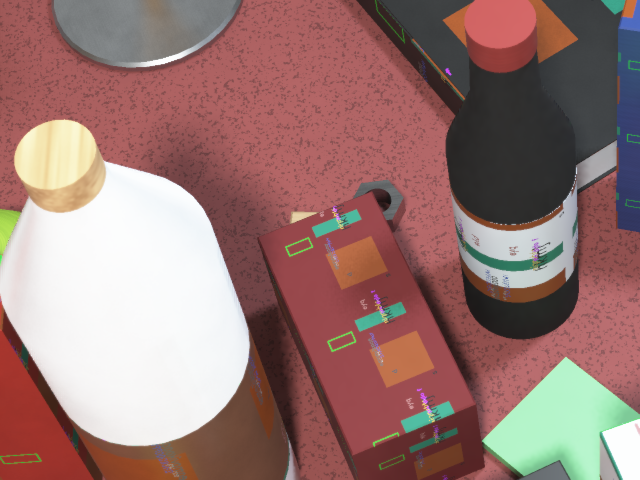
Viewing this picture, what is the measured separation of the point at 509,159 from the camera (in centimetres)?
79.0

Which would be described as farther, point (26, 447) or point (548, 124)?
point (26, 447)

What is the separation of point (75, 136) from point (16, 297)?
0.081 metres

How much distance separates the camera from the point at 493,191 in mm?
803

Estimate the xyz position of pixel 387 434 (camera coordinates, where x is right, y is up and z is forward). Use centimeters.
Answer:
(3.1, -9.0, 82.1)

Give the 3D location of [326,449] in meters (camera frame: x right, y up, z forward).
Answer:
(0.003, -0.107, 0.904)

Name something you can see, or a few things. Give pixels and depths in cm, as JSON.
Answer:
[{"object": "bottle", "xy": [136, 319], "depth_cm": 67.3}]

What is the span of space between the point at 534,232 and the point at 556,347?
4.15 inches

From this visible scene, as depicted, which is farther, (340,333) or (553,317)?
(553,317)

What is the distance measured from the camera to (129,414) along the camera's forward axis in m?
0.720

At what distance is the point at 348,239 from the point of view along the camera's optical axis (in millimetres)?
878

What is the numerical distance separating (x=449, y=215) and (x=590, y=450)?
0.160m

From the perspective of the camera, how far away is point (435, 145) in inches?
38.97

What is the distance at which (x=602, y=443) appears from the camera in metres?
0.696

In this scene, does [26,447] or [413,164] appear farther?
[413,164]

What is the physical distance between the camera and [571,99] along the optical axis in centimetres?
95.7

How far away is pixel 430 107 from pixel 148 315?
0.368 m

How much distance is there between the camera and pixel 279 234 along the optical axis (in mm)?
885
